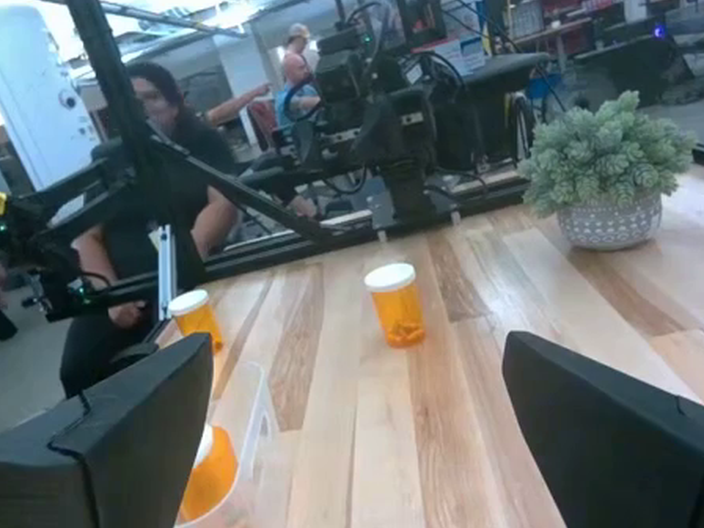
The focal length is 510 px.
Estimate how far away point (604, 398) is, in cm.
7.5
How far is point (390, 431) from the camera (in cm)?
36.7
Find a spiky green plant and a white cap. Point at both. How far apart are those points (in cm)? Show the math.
Spiky green plant: at (612, 153), depth ≈ 46.0 cm
White cap: at (392, 277), depth ≈ 45.2 cm
Gap across the image ≈ 23.1 cm
Depth gap = 46.0 − 45.2 = 0.8 cm
Total distance = √(gap across the image² + depth gap²) = √(23.1² + 0.8²) = 23.1 cm
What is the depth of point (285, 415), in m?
0.424
